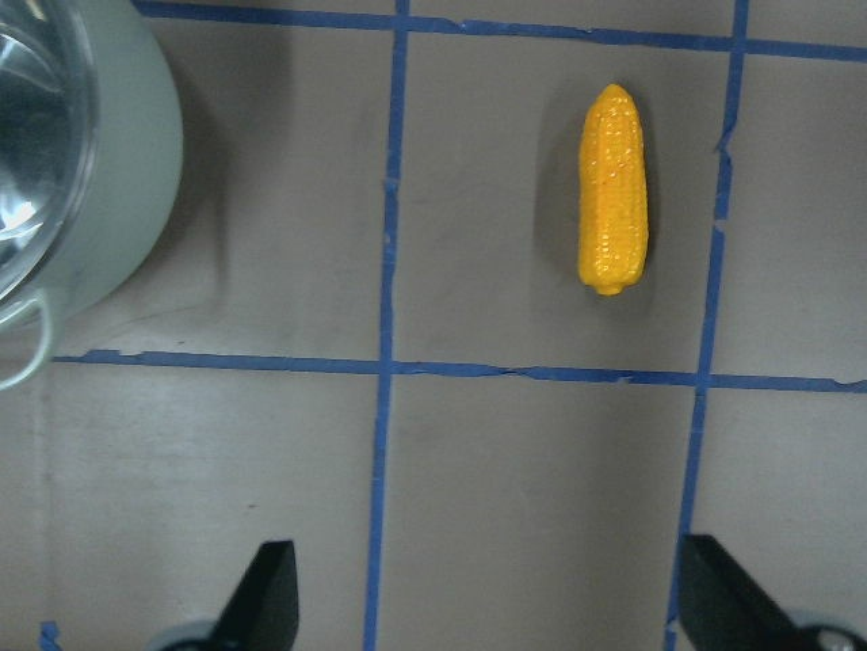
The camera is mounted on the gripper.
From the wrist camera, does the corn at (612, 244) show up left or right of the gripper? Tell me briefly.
Right, as far as I can tell.

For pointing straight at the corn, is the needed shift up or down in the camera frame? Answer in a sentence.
Go up.

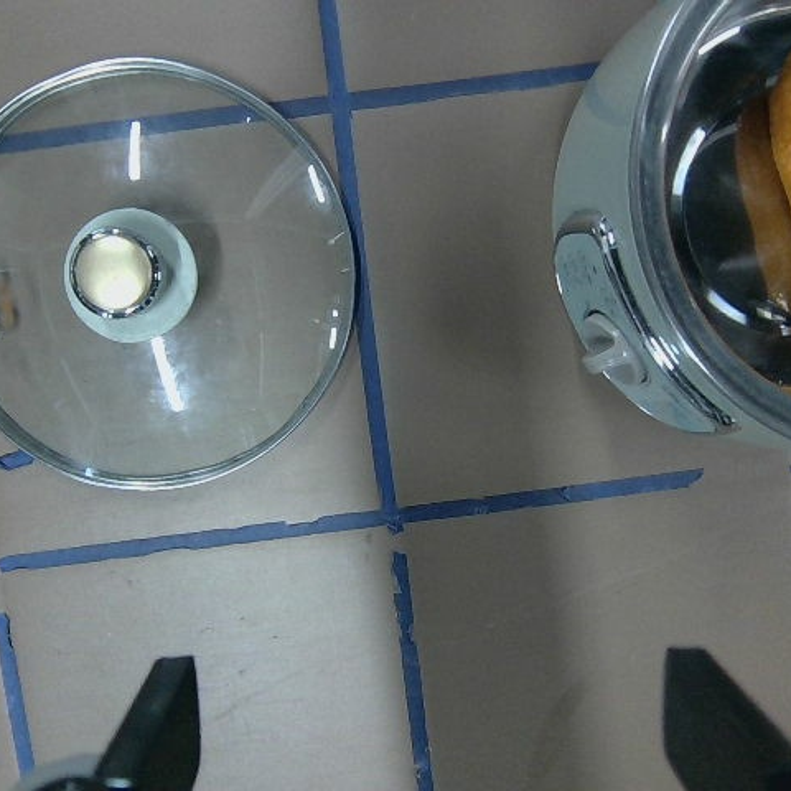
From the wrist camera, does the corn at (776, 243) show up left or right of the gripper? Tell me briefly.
Right, as far as I can tell.

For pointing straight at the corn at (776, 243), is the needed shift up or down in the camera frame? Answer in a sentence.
Go up.

